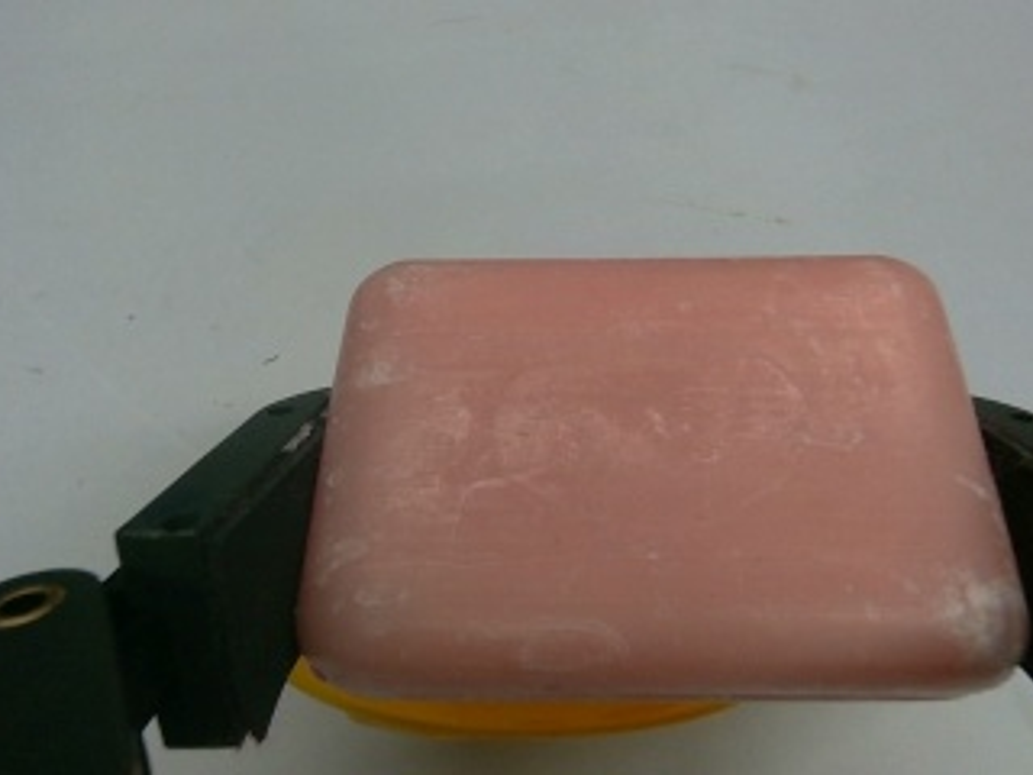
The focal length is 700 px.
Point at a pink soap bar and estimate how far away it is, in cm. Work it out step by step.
Pixel: (656, 492)
Endpoints: (321, 477), (989, 477)
Apparent span = 989 - 321 = 668 px
Real span: about 7.2 cm
Depth = focal length * real span / apparent span = 700 * 7.2 / 668 = 7.5 cm
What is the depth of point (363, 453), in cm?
7.6
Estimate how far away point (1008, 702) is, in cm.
15.8
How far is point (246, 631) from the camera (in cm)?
6.7
